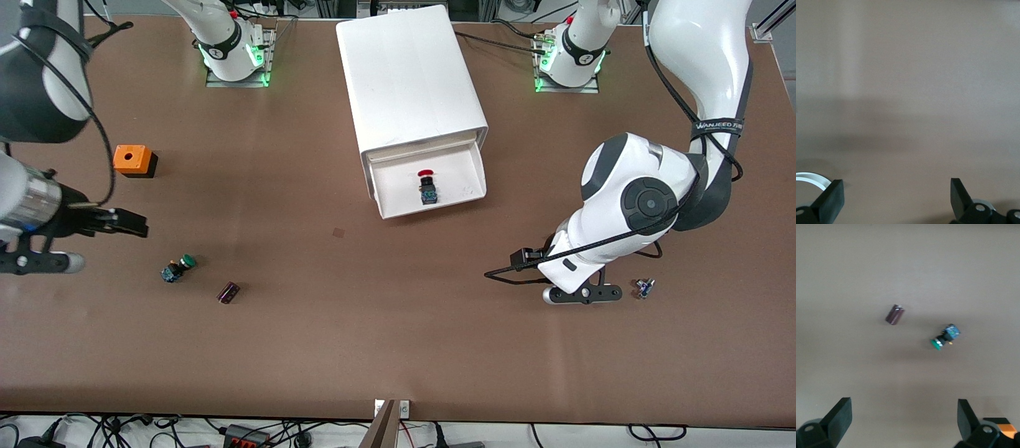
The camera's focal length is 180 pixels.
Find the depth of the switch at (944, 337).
about 49.1 cm
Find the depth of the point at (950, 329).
about 48.3 cm
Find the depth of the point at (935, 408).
about 55.5 cm
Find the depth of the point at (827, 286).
about 50.4 cm
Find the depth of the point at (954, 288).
about 48.3 cm
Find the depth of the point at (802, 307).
about 51.9 cm
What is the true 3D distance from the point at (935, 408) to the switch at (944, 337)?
about 22.9 cm
